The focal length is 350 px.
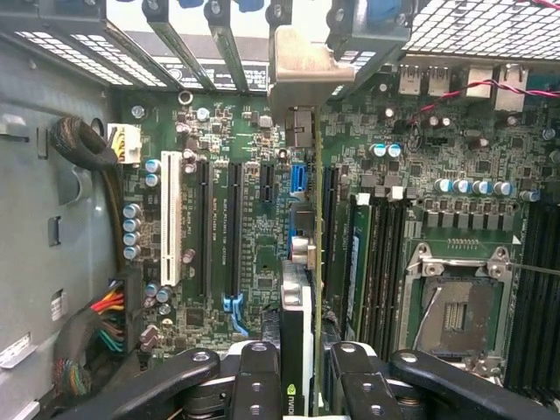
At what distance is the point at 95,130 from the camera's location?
20.7 centimetres

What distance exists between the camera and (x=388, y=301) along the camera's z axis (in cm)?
23.7

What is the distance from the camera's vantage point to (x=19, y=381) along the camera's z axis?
15.0 cm

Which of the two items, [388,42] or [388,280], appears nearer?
[388,42]

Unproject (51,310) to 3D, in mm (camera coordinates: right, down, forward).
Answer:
(-114, 48, 170)

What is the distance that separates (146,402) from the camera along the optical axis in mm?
80

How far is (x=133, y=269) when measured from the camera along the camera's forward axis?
22.7cm

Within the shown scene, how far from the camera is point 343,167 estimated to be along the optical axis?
228 mm

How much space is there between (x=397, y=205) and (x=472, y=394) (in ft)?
0.481

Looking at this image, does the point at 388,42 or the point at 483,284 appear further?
the point at 483,284

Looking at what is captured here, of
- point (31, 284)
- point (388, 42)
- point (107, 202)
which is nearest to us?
point (388, 42)

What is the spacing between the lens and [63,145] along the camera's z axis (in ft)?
0.523

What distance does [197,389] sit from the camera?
92 mm

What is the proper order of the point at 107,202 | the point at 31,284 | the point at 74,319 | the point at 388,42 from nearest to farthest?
the point at 388,42
the point at 31,284
the point at 74,319
the point at 107,202

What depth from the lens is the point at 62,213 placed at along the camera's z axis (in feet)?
0.578

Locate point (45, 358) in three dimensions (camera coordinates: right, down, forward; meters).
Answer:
(-0.114, 0.070, 0.165)

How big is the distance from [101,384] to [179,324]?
0.216 ft

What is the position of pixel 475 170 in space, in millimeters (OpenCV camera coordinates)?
(132, -29, 230)

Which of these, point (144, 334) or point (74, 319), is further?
point (144, 334)

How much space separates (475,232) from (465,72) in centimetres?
10.6

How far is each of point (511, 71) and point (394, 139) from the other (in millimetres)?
73

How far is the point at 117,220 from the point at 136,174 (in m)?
0.033

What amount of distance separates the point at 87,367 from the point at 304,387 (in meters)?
0.127
